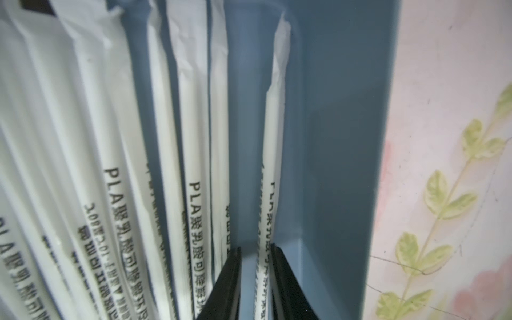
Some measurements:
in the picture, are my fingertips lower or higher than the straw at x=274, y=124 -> lower
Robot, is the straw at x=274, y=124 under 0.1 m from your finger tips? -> yes
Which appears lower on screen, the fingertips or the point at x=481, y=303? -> the point at x=481, y=303
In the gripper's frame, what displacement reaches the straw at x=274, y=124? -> right 0.009 m / up 0.063 m / forward 0.020 m
